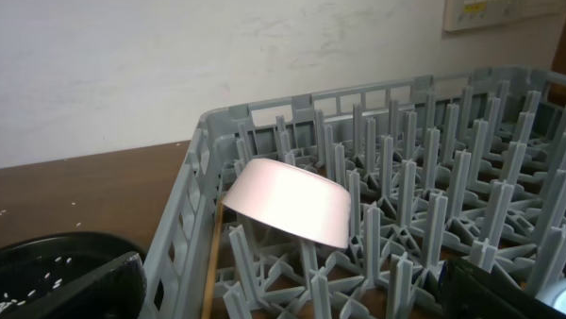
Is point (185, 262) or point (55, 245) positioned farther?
point (55, 245)

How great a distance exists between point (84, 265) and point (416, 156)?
0.436 m

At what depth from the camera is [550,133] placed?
40.3 cm

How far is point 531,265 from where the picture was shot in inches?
10.09

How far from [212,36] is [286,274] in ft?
1.440

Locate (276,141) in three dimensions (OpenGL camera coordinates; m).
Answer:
(-0.009, 0.029, -0.490)

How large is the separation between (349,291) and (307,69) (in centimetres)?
42.8

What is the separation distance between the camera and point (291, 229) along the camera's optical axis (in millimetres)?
225

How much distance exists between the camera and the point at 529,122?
0.393m

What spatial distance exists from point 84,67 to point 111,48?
0.066 metres

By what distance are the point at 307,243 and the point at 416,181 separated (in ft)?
0.657

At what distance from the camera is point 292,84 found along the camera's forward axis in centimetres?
59.7

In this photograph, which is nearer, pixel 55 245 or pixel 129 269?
pixel 129 269

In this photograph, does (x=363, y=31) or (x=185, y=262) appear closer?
(x=185, y=262)

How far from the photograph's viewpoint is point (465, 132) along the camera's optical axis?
0.443 meters

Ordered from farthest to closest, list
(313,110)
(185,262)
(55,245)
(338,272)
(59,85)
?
(59,85) → (313,110) → (55,245) → (338,272) → (185,262)

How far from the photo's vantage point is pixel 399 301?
0.636 feet

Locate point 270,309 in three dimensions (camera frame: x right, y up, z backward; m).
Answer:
(-0.011, -0.126, -0.258)

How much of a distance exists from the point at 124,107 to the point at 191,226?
16.39 inches

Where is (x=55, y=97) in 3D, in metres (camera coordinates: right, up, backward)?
(-0.433, 0.117, -0.582)

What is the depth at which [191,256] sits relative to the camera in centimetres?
26.6

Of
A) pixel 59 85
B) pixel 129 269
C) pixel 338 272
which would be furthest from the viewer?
pixel 59 85

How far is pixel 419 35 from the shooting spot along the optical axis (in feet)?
1.855
